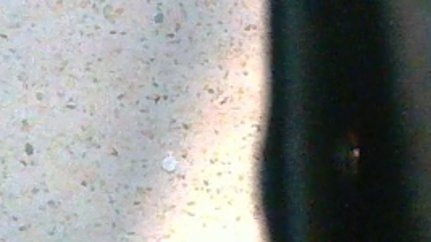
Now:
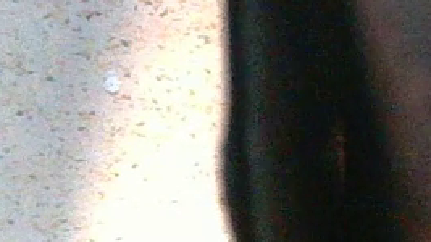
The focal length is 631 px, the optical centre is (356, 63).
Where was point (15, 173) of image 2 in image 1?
[71, 240]
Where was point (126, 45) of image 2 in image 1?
[186, 128]
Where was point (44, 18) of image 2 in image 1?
[117, 98]
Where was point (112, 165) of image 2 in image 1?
[160, 240]
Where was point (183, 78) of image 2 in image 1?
[234, 162]
